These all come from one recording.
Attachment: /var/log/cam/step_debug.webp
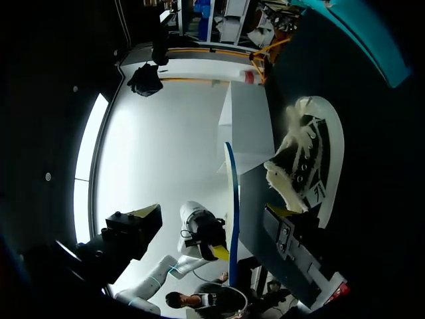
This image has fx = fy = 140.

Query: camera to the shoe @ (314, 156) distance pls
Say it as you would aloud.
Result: Seventeen centimetres
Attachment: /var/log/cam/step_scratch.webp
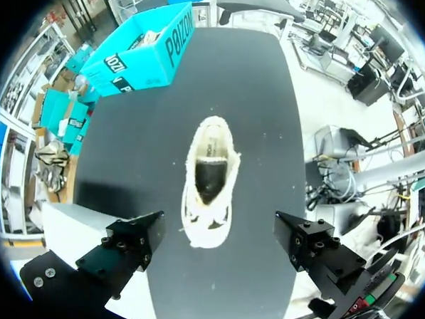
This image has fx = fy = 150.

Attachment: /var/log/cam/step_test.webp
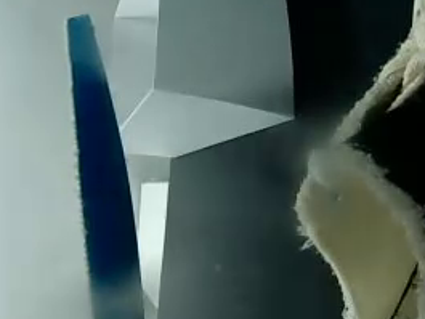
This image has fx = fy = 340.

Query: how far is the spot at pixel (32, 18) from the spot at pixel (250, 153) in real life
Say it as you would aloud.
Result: One hundred thirty-eight centimetres
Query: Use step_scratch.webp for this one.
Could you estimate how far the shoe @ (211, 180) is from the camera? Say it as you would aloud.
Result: Twenty-five centimetres
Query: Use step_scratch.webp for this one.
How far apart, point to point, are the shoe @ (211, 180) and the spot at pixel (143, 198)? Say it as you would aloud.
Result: Eighteen centimetres
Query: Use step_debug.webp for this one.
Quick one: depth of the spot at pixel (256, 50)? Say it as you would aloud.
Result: One hundred seventy centimetres
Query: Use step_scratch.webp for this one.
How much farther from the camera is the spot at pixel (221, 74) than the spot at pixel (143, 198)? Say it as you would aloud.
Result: Eight centimetres
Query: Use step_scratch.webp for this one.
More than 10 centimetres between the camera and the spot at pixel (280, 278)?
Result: Yep
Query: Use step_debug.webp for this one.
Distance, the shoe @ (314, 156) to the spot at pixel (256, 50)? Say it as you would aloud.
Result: Two hundred thirty-eight centimetres
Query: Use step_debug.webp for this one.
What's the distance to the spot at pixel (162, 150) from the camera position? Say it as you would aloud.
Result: One hundred sixty-one centimetres
